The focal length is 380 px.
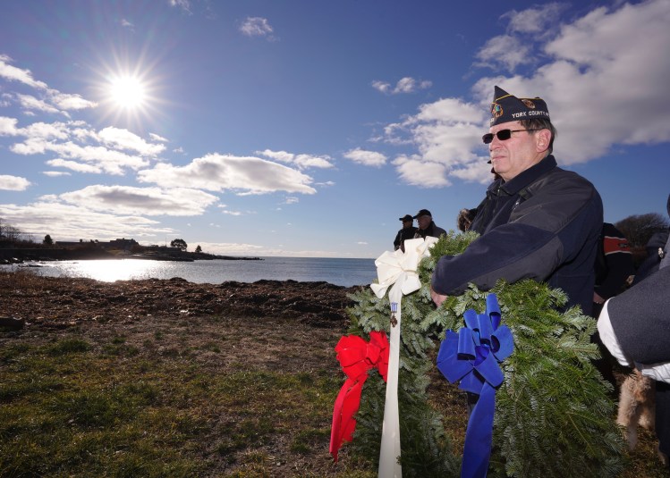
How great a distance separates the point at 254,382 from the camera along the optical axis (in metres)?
6.48

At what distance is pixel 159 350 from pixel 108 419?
3.28 metres

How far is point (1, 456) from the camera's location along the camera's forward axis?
391 cm

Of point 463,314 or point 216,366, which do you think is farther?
point 216,366

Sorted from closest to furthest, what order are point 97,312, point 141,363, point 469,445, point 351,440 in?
point 469,445 < point 351,440 < point 141,363 < point 97,312

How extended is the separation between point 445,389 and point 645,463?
2.75 m

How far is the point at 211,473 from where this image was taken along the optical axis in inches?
156

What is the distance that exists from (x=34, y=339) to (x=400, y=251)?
955 centimetres

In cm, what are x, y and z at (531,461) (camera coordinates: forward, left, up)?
(164, -86, -97)

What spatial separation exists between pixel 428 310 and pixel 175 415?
4.36 m

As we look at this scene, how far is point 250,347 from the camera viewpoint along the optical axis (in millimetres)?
8820

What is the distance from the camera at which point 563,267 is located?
2.02 metres

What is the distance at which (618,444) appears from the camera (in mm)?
1607

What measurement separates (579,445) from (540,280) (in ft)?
2.38

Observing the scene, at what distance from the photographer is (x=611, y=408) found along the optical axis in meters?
1.63

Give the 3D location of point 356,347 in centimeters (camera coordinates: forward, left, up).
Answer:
(266, -15, -77)

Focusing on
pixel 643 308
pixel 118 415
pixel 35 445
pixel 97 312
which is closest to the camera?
pixel 643 308

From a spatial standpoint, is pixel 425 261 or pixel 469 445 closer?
pixel 469 445

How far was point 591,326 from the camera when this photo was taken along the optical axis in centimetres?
165

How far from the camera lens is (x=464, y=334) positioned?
179 cm

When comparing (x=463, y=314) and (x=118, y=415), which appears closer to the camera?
(x=463, y=314)

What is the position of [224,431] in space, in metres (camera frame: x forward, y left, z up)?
(4.83, 1.43, -2.48)

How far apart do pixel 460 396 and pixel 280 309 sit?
8018 mm
